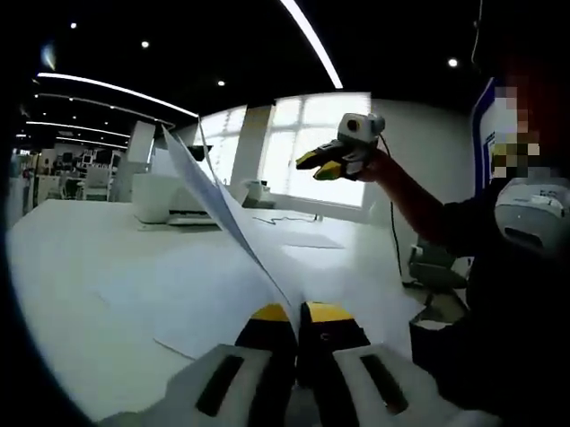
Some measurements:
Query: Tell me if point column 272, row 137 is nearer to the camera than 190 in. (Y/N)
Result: Y.
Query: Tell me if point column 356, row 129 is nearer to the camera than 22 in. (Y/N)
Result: Y.
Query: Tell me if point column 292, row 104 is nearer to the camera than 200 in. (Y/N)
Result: Y.
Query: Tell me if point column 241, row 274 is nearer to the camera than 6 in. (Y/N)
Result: N.
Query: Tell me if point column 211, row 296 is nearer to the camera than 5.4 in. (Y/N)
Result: N.
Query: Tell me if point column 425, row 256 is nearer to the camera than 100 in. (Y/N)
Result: Y.
